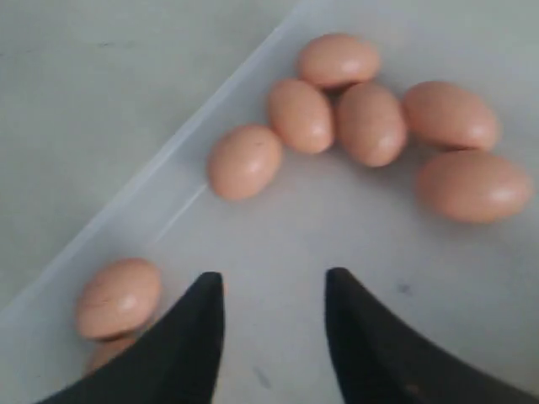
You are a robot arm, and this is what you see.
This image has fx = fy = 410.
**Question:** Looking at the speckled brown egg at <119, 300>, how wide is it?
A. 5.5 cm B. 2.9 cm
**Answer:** A

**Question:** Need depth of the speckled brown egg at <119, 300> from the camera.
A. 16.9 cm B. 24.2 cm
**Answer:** B

